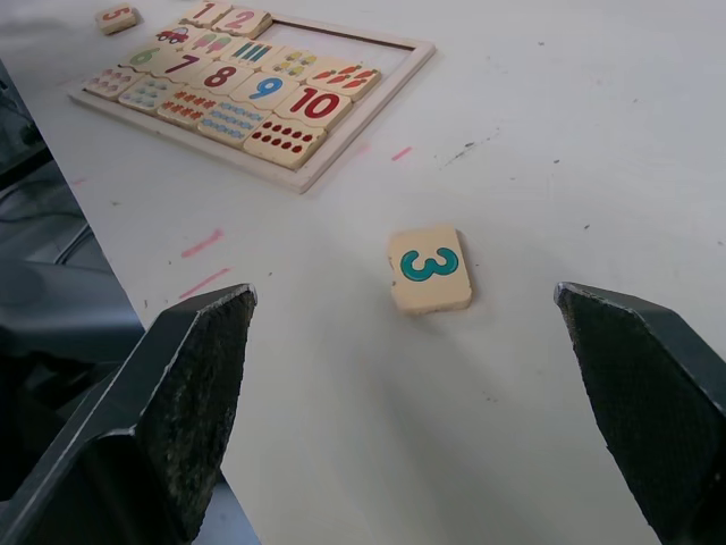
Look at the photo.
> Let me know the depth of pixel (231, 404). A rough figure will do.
I'd say 9 centimeters.
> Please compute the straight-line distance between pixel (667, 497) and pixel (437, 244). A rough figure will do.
Around 12 centimeters.
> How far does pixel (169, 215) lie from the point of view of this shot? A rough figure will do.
About 21 centimeters from the camera.
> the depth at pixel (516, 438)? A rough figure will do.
Approximately 13 centimeters.
